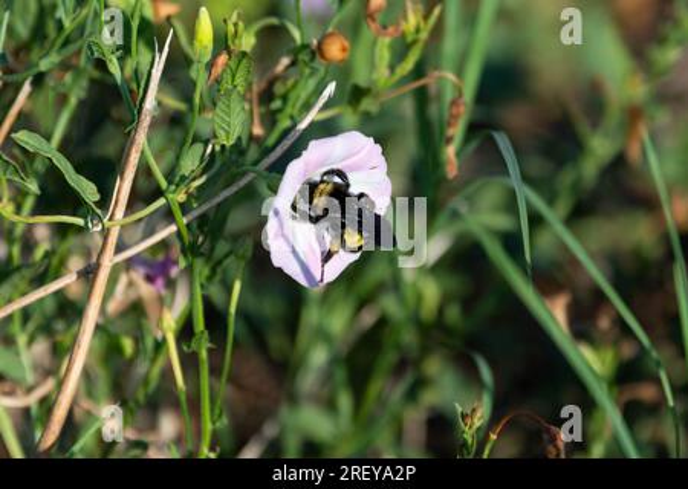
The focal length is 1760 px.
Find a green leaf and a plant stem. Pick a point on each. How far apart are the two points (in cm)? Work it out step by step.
Green leaf: at (555, 333), depth: about 31.2 cm
Plant stem: at (202, 358), depth: about 28.6 cm
Difference in the image plane: about 6.1 cm
Depth difference = 31.2 - 28.6 = 2.6 cm
Total distance = sqrt(difference in the image plane^2 + depth difference^2) = sqrt(6.1^2 + 2.6^2) = 6.6 cm
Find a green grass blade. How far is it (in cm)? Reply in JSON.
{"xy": [612, 300], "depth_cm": 31.1}
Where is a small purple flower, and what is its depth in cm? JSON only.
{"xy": [311, 236], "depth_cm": 28.2}
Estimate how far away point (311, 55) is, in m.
0.302
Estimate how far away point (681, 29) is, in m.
0.385
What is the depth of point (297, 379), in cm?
39.5
